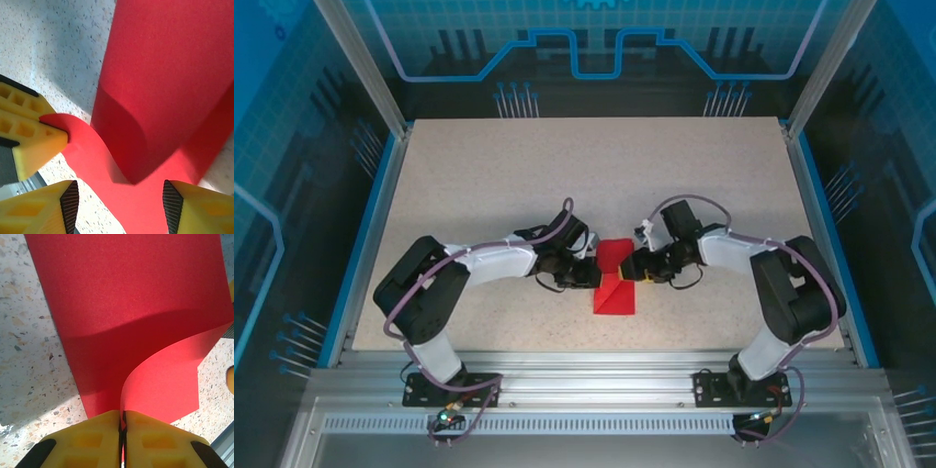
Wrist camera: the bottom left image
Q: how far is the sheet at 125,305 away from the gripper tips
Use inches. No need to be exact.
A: 2
